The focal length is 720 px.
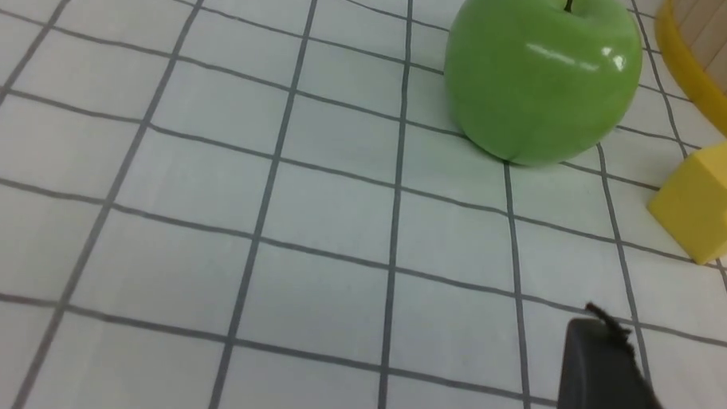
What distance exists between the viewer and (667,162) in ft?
1.11

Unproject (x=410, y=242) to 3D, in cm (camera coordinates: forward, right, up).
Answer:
(26.1, 1.7, -1.4)

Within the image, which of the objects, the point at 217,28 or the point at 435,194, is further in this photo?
the point at 217,28

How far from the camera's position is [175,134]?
0.27 meters

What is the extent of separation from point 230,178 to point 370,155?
58mm

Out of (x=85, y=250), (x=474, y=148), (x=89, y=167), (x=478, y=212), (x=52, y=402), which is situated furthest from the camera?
(x=474, y=148)

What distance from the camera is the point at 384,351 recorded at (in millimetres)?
228

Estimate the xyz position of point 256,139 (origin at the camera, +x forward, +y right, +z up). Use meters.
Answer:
(0.274, -0.040, 0.025)

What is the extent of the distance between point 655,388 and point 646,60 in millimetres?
218

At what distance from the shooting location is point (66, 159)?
9.64 inches

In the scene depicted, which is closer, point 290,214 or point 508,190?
point 290,214

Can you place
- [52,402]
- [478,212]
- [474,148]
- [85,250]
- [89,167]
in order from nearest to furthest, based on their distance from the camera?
[52,402], [85,250], [89,167], [478,212], [474,148]

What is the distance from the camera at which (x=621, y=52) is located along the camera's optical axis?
0.27 metres

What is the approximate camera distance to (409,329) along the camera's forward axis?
0.24 meters

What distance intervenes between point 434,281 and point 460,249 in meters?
0.02

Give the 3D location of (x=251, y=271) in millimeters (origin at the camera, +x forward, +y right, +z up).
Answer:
(235, -36, -22)

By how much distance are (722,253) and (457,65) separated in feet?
0.46

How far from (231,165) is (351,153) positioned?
48 mm

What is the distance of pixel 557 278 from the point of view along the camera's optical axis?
26.8 centimetres

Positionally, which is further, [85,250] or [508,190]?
[508,190]

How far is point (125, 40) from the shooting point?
0.29 meters

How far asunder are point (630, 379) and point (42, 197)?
0.20 meters

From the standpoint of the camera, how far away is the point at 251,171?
0.863 ft
